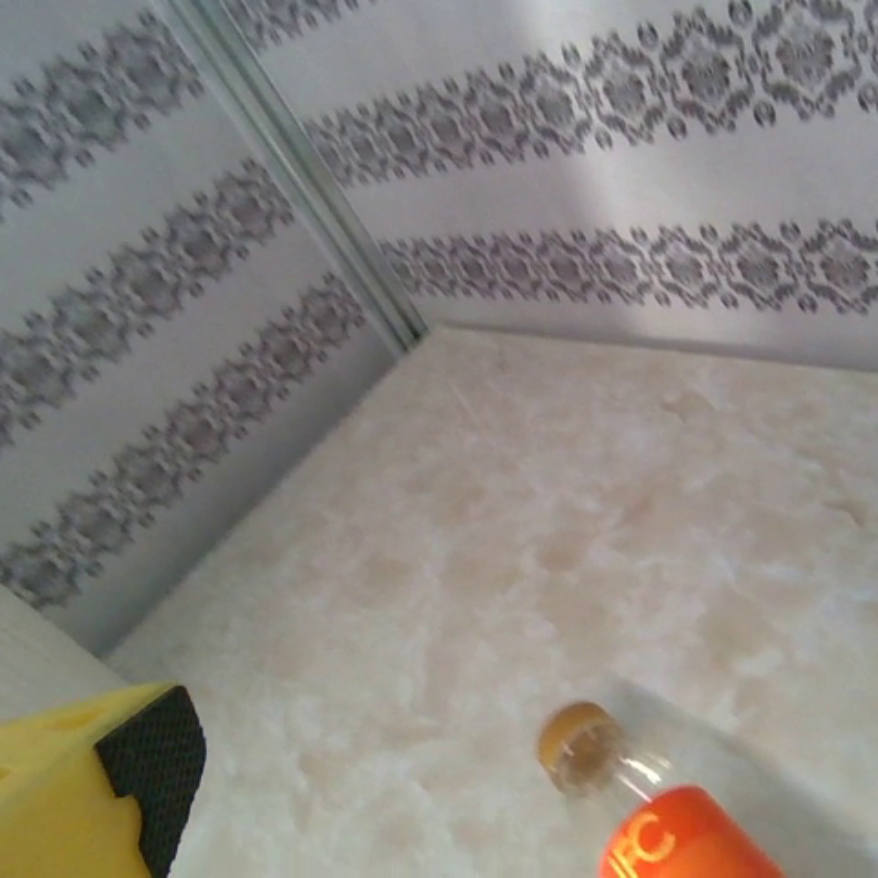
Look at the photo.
Suppose the orange-labelled bottle at (668, 831) gets nudged to the right in the picture; would it end up more centred? -> no
Are both of these false from the camera's view: 'the orange-labelled bottle at (668, 831) is right of the gripper' and 'the gripper is left of the orange-labelled bottle at (668, 831)'? -> no
